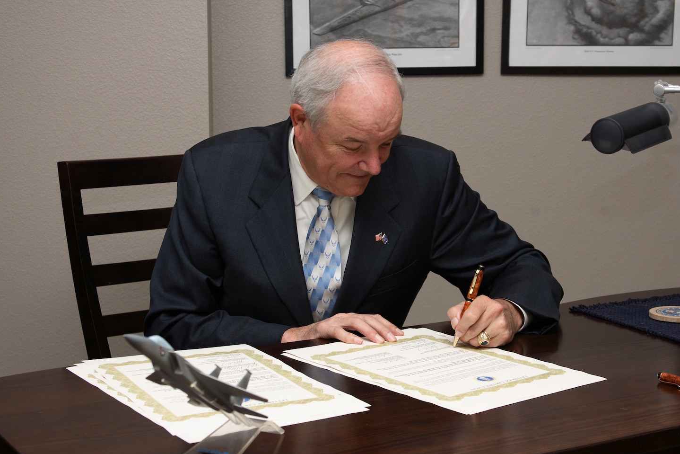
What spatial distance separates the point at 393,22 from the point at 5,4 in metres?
1.33

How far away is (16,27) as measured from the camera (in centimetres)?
258

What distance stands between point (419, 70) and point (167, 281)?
61.7 inches

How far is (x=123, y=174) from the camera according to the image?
2147mm

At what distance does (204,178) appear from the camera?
1911mm

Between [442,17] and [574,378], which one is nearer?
[574,378]

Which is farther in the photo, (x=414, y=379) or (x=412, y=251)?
(x=412, y=251)

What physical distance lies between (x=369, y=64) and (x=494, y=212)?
559 mm

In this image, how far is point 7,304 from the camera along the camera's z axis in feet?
8.83

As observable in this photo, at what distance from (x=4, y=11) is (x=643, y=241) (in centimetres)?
256

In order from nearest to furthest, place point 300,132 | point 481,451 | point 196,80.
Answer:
point 481,451 < point 300,132 < point 196,80

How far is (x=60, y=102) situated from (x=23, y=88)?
0.39 feet

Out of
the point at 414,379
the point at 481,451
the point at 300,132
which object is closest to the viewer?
the point at 481,451

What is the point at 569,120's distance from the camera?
3.15 m

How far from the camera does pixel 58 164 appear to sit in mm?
2037

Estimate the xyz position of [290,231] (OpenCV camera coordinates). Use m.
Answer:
(-0.12, 0.01, 1.86)

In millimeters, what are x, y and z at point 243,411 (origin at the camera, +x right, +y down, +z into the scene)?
(-114, 218, 938)

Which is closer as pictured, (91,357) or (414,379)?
(414,379)

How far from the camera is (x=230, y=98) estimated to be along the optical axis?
9.75 feet

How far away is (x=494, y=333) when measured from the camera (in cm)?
157

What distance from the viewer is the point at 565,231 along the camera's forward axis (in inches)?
127

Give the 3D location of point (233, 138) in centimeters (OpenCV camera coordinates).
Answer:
(-27, -22, 201)

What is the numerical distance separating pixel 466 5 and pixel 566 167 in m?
0.76
